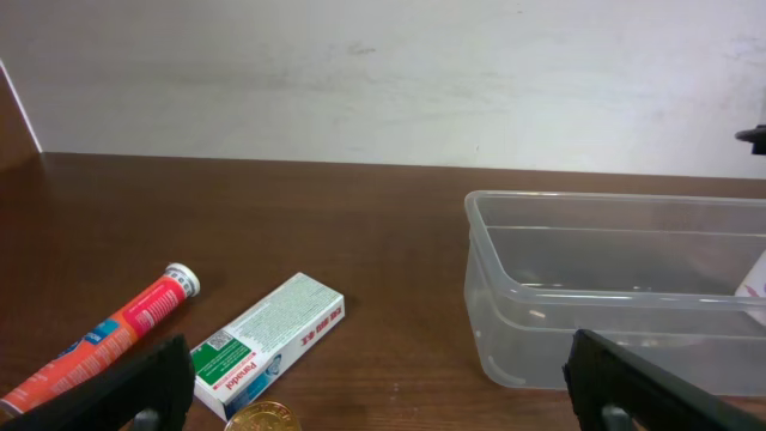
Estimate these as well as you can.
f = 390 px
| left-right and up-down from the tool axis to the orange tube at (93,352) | left 20.3 centimetres; down 13.2 centimetres |
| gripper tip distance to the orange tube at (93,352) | 27.4 centimetres |
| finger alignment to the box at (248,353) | left 9.4 centimetres; down 13.1 centimetres |
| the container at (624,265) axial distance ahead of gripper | 23.6 centimetres |
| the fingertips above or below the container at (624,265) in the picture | below |
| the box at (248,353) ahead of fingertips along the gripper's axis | 12.8 centimetres |
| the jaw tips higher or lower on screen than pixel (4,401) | higher |
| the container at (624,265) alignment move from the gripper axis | right 22.6 centimetres; down 12.9 centimetres |
